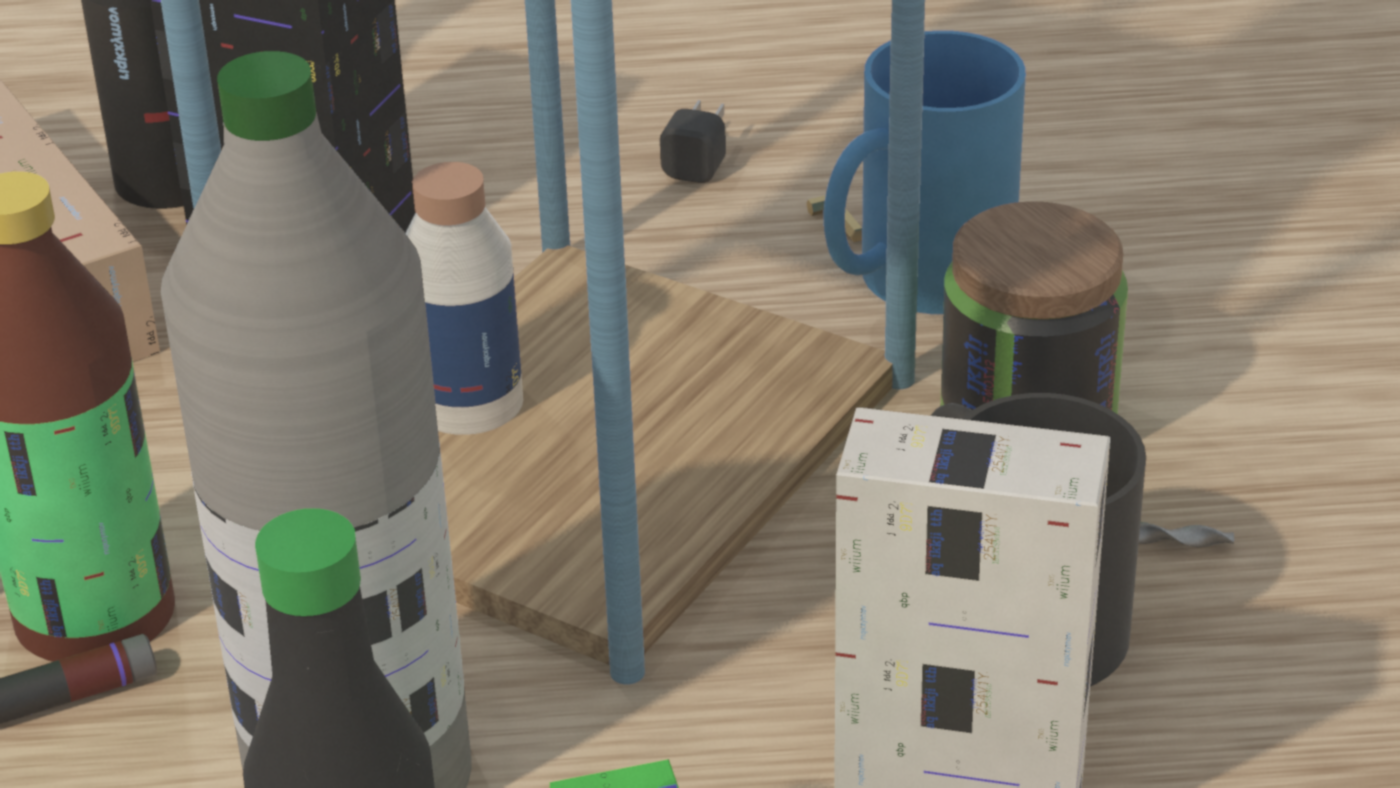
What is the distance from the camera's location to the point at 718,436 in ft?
4.005

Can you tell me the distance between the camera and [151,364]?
4.261ft

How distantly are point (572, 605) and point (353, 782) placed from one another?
0.283 m

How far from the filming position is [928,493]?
0.947 metres

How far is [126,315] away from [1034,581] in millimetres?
511

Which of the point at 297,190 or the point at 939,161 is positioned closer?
the point at 297,190

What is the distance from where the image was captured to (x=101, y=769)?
1.082 metres

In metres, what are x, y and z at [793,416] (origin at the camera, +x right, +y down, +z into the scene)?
(0.042, 0.010, 1.231)

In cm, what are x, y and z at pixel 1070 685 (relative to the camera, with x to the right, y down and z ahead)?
(13.2, 10.4, 98.4)

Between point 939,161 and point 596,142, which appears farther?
point 939,161

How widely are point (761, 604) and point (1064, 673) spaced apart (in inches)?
7.84

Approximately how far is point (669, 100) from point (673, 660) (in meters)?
0.444

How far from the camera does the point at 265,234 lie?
35.37 inches

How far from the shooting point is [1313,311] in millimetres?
1310

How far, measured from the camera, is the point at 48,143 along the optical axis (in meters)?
1.342

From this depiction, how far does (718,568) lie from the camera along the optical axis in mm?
1165

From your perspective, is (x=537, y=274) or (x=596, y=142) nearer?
(x=596, y=142)
